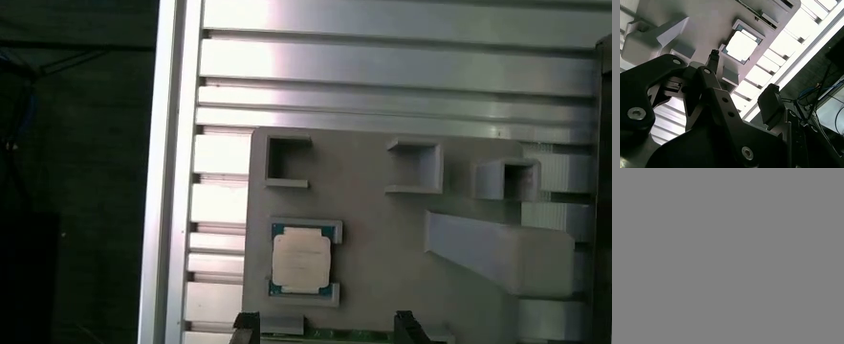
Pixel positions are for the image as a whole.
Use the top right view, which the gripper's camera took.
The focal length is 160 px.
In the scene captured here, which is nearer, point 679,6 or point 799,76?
point 679,6

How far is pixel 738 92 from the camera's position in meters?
0.346

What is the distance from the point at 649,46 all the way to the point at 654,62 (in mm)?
60

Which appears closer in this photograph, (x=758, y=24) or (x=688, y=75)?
(x=688, y=75)

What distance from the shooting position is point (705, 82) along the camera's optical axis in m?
0.097

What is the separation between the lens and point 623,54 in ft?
0.477

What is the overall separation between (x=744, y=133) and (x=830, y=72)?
1406 mm

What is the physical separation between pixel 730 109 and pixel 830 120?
156.0 cm

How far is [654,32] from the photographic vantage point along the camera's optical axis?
162 mm

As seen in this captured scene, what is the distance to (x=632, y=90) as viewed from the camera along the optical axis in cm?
6.9

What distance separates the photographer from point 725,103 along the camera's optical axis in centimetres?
8.3

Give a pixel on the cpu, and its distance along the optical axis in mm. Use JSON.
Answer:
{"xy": [741, 45], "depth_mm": 268}

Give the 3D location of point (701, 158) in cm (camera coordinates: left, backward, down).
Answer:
(1.2, -6.1, 2.9)

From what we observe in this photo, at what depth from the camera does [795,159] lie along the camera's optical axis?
72 millimetres

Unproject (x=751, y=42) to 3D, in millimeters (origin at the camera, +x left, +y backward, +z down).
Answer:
(-33, -265, -69)

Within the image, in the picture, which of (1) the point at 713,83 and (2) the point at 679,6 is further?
(2) the point at 679,6

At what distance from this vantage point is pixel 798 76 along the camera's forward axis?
1.287 metres

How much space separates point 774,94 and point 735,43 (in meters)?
0.152
